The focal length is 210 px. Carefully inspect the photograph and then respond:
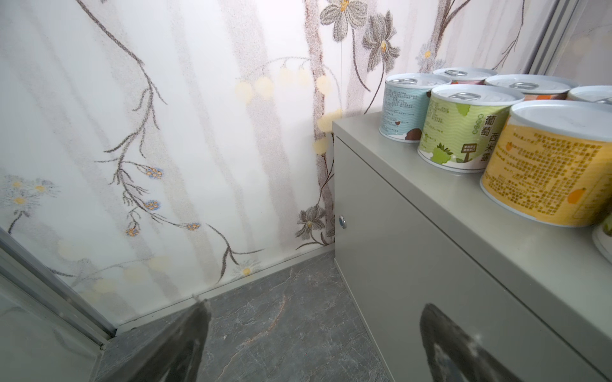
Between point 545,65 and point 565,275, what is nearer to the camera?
point 565,275

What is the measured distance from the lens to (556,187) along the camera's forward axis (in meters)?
0.141

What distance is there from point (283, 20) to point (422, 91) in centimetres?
25.5

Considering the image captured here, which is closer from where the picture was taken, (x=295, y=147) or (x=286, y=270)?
(x=295, y=147)

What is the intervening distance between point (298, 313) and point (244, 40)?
495 mm

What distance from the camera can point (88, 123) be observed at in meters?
0.309

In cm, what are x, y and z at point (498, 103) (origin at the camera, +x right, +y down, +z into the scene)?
(15.4, -6.6, 17.7)

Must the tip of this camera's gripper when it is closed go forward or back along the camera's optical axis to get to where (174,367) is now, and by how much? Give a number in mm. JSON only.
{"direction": "back", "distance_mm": 18}

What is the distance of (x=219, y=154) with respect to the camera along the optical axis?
0.406m

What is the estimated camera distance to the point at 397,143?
0.273m

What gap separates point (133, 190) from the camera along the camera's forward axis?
1.225 feet

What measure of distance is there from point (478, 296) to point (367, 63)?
0.421 m

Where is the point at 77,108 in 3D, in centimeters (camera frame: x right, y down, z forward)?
(-32.9, -10.5, 29.7)

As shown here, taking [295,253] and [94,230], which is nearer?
[94,230]

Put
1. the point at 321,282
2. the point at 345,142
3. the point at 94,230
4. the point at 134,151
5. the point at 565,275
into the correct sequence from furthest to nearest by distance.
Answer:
the point at 321,282 > the point at 94,230 > the point at 134,151 > the point at 345,142 > the point at 565,275

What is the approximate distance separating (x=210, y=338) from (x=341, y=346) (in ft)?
0.863

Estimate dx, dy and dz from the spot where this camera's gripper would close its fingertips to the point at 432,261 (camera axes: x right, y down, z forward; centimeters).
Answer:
(11.3, 1.3, 10.6)

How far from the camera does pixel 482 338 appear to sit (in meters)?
0.164

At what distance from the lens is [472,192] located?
0.612 ft

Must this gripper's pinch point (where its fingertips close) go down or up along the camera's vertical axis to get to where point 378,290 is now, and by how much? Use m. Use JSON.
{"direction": "down", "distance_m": 0.100}

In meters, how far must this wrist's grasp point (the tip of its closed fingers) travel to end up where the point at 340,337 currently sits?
0.397

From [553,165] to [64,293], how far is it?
694 mm

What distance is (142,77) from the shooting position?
310 mm

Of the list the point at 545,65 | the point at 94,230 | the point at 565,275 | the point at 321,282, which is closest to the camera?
the point at 565,275

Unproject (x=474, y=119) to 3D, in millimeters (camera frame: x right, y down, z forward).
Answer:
(141, -57, 187)

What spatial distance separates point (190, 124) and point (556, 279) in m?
0.448

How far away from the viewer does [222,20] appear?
31.7 centimetres
